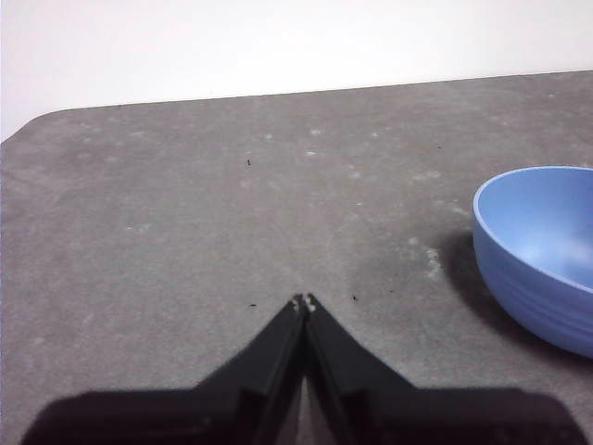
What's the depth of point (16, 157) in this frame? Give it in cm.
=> 56
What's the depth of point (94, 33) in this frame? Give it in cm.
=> 68
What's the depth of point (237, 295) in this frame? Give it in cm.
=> 32
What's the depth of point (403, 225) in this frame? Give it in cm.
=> 39
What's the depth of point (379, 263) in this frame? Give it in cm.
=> 34
